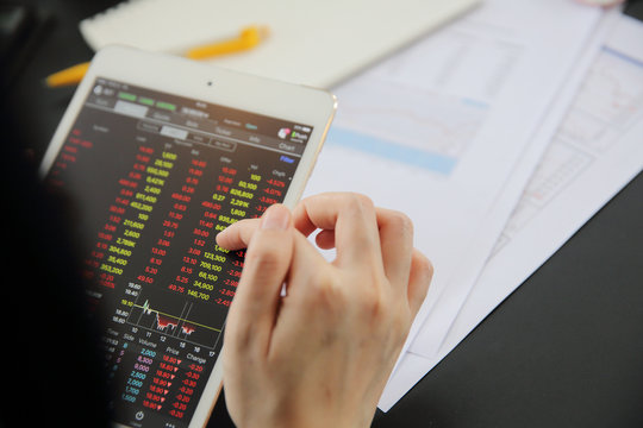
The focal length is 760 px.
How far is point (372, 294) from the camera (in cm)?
26.9
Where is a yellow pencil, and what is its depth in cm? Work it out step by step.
Pixel: (193, 52)
Edge pixels: (45, 81), (267, 33)
Size in pixels = sqrt((267 - 45)**2 + (81 - 33)**2) = 227 px
Real size ~ 13.0 cm
Distance = focal length * real size / size in pixels = 760 * 13.0 / 227 = 43.5 cm
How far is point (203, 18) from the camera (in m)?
0.455
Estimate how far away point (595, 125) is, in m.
0.409
